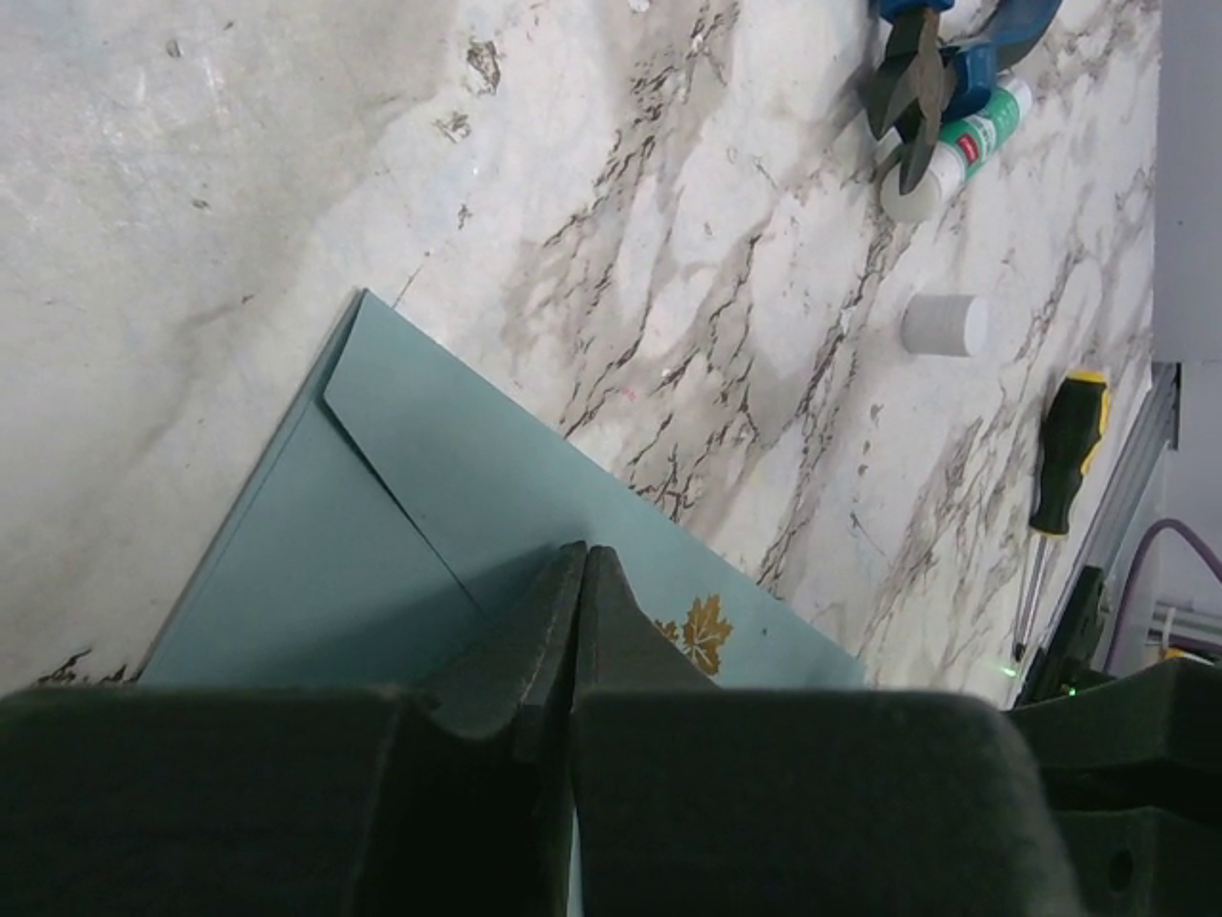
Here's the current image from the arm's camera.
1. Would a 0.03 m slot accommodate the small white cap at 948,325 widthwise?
Yes
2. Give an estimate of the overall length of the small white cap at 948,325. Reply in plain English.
I'd put the small white cap at 948,325 at 0.027 m.
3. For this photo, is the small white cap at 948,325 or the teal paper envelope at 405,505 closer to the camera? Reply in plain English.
Should be the teal paper envelope.
